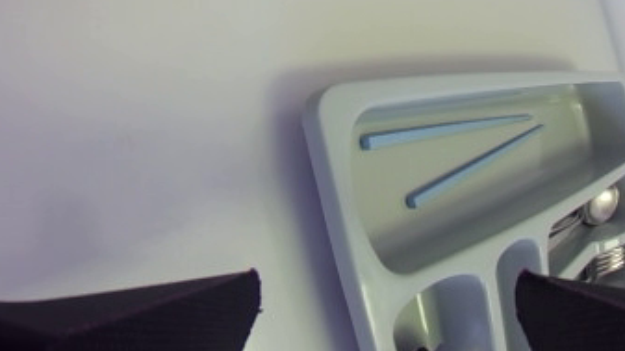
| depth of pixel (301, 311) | 179 mm. |
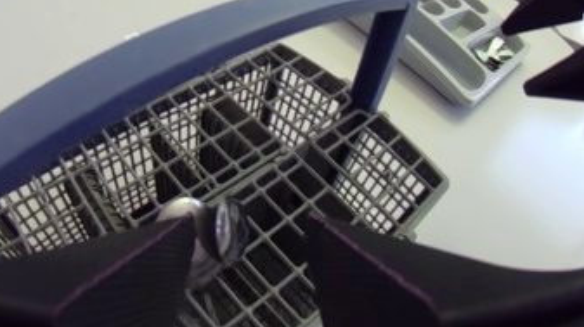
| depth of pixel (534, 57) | 608 mm. |
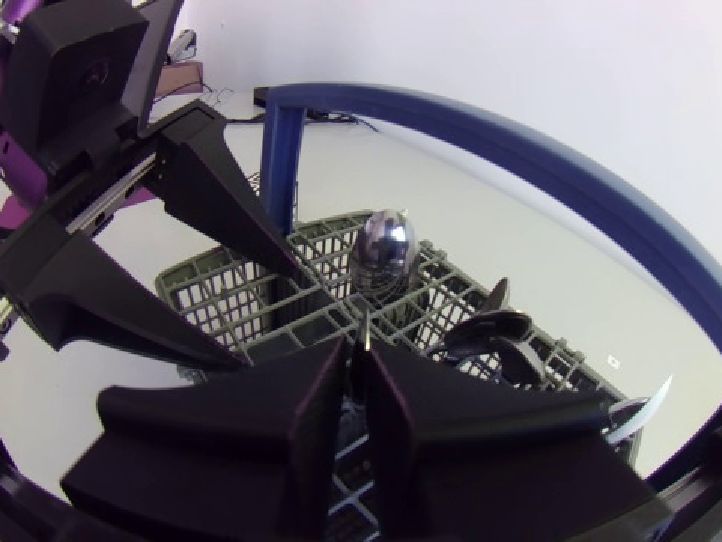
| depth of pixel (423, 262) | 189 mm. |
